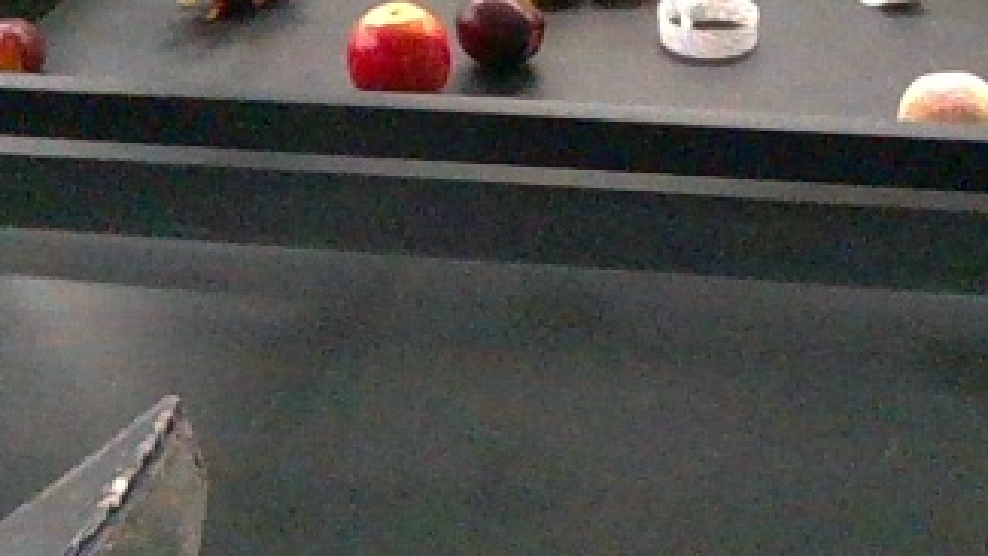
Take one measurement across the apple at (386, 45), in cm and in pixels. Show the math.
Physical span ≈ 8.9 cm
Opposite edges: (348, 45), (448, 45)
Span in pixels = 448 − 348 = 100 px
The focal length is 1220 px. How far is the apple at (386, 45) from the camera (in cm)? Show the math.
Distance from the camera = focal length × physical span / span in pixels = 1220 × 8.9 / 100 = 108.6 cm
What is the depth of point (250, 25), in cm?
123.7
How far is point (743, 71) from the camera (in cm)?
111.7
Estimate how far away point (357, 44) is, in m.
1.080
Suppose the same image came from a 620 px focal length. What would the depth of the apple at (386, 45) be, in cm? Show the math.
Distance from the camera = focal length × physical span / span in pixels = 620 × 8.9 / 100 = 55.2 cm
